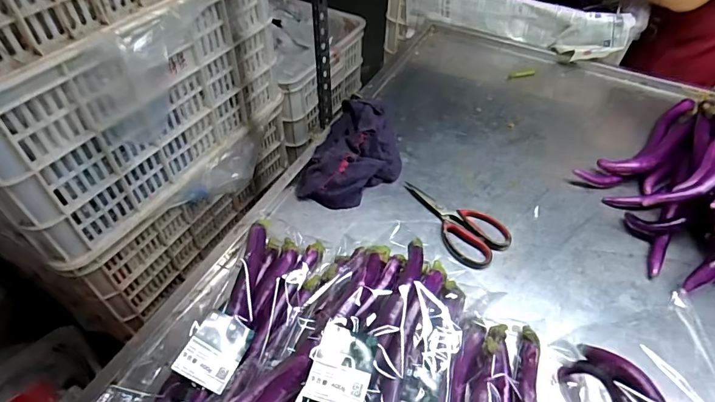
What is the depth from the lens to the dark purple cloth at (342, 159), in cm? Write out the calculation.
Edges: (381, 104), (321, 205)
Physical size across the view: about 20.9 cm
Size in pixels = sqrt((381 - 321)^2 + (205 - 104)^2) = 117 px
Focal length: about 430 px
Distance from the camera = focal length * physical size / size in pixels = 430 * 20.9 / 117 = 76.8 cm
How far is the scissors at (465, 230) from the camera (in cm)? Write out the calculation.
Edges: (406, 189), (509, 232)
Physical size across the view: about 17.7 cm
Size in pixels = sqrt((509 - 406)^2 + (232 - 189)^2) = 112 px
Distance from the camera = focal length * physical size / size in pixels = 430 * 17.7 / 112 = 68.0 cm
